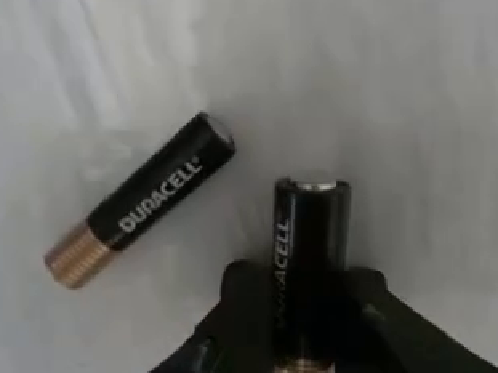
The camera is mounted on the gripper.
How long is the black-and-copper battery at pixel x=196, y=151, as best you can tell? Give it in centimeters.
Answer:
I make the black-and-copper battery at pixel x=196, y=151 about 4.6 centimeters.
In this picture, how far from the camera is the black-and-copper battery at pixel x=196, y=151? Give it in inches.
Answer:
The depth is 3.7 inches.
